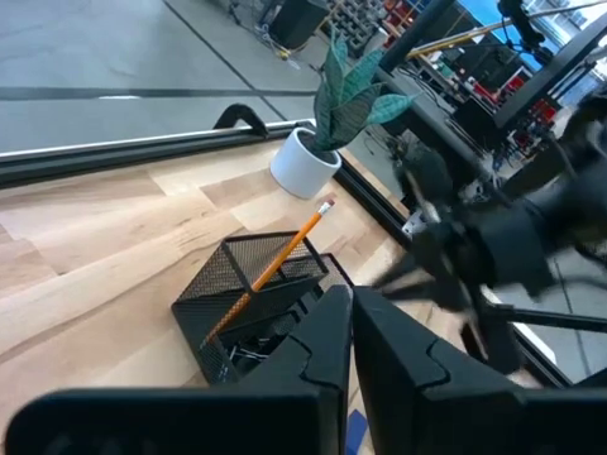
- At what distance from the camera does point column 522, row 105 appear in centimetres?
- 114.5 cm.
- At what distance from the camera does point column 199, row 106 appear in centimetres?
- 250.9 cm.
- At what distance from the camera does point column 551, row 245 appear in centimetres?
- 29.5 cm.
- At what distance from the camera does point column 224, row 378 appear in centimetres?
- 34.6 cm.
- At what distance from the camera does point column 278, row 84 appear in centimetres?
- 354.4 cm.
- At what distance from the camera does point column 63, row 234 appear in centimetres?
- 35.5 cm.
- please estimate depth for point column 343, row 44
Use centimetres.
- 62.1 cm.
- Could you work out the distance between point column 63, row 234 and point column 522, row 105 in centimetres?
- 119.9 cm.
